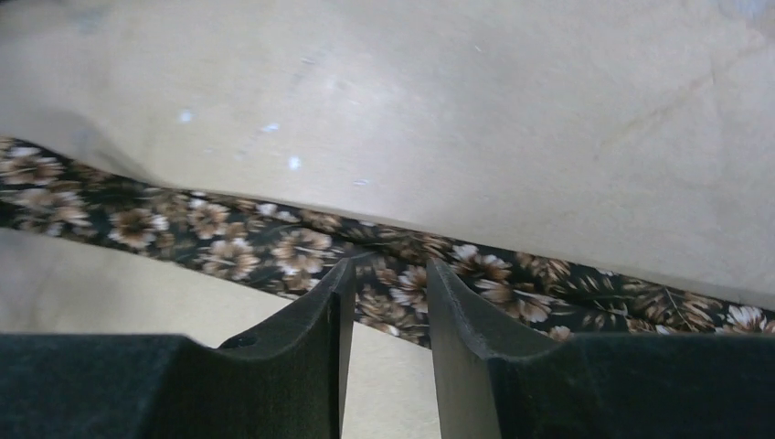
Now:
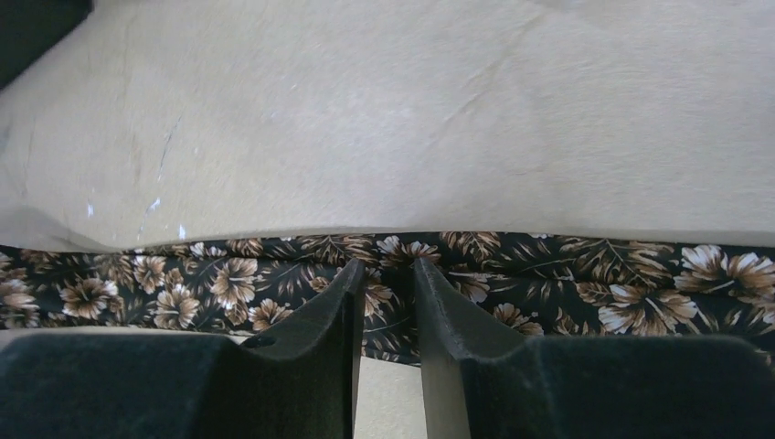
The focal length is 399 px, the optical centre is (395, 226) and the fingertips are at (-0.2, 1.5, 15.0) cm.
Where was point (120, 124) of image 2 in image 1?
[252, 34]
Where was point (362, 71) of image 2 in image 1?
[556, 51]
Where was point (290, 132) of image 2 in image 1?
[456, 91]
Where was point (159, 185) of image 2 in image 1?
[282, 109]
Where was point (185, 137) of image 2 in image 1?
[329, 67]
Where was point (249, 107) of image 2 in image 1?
[415, 55]
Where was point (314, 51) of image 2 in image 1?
[509, 18]
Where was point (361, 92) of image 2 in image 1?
[549, 72]
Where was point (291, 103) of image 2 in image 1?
[466, 64]
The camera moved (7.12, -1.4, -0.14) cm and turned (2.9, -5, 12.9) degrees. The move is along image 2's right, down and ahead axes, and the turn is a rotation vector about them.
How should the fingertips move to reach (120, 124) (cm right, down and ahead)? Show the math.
Same point in image 1: (252, 34)
Lens distortion: small
Without the rotation = (252, 34) rotated by (-2.9, 5, -12.9) degrees = (258, 94)
Disparity in x = 258 - 120 = 138 px
Pixels from centre = 258 - 395 = -137 px
Depth = (focal length × move right - pixels from centre × move ahead) / disparity = (399 × 7.12 - (-137) × (-0.14)) / 138 = (2840.88 - 19.18) / 138 = 2821.7 / 138 = 20.4 cm
Right of the camera ≈ -14.3 cm
Down from the camera ≈ -5.3 cm
Offset = (right, down, depth) - fingertips = (-14.3, -5.3, 20.4) - (-0.2, 1.5, 15.0) = (-14.1, -6.8, 5.4) cm
Between the fingers? no
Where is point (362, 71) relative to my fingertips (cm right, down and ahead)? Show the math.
Same point in image 1: (556, 51)
Lens distortion: small
Without the rotation = (556, 51) rotated by (-2.9, 5, -12.9) degrees = (551, 33)
Disparity in x = 551 - 362 = 189 px
Pixels from centre = 551 - 395 = 156 px
Depth = (focal length × move right - pixels from centre × move ahead) / disparity = (399 × 7.12 - 156 × (-0.14)) / 189 = (2840.88 - (-21.84)) / 189 = 2862.72 / 189 = 15.1 cm
Right of the camera = (x - centre x) × depth / focal length = (362 - 395) × 15.1 / 399 = -1.2 cm
Down from the camera = (y - centre y) × depth / focal length = (71 - 226) × 15.1 / 399 = -5.9 cm
Offset = (right, down, depth) - fingertips = (-1.2, -5.9, 15.1) - (-0.2, 1.5, 15.0) = (-1.0, -7.4, 0.1) cm
Between the fingers? no
